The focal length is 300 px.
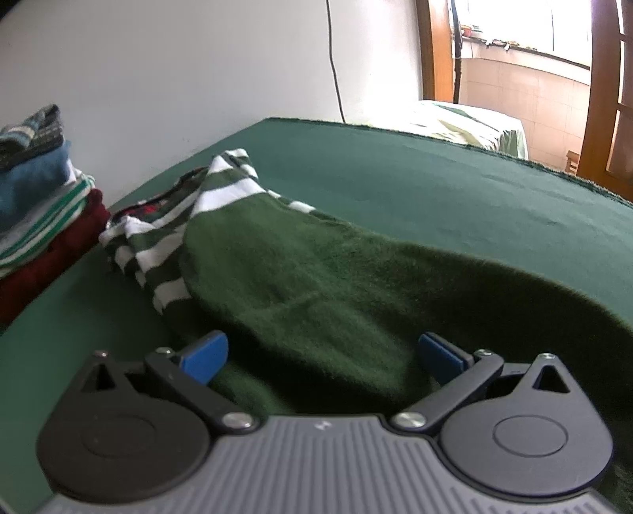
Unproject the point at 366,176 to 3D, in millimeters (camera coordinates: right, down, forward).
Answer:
(49, -108, 353)

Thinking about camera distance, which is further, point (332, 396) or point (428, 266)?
point (428, 266)

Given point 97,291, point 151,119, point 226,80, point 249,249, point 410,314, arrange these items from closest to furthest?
point 410,314
point 249,249
point 97,291
point 151,119
point 226,80

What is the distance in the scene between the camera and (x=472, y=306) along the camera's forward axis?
0.172 meters

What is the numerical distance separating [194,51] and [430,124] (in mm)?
743

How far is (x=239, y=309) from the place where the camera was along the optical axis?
18.9 cm

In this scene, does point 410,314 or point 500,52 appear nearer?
point 410,314

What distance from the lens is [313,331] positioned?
0.170m

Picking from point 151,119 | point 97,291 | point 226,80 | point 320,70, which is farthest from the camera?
point 320,70

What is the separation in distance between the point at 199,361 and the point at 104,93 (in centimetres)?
56.4

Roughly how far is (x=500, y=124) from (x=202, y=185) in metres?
1.043

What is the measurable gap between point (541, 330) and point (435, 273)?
0.084 metres

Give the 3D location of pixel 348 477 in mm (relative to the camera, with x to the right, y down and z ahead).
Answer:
(4, 37, 42)

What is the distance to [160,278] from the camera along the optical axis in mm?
224

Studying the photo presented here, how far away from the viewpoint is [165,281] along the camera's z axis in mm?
221

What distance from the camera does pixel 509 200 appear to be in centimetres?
28.1

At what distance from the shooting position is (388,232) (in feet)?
0.868

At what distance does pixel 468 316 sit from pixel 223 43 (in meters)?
0.692

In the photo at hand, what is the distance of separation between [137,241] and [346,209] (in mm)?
220

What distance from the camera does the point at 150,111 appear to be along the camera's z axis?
0.454 metres

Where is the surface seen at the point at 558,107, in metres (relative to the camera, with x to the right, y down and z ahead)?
(1.732, -1.167, 1.474)

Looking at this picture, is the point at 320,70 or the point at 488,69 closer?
the point at 320,70

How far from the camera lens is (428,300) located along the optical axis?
183 mm
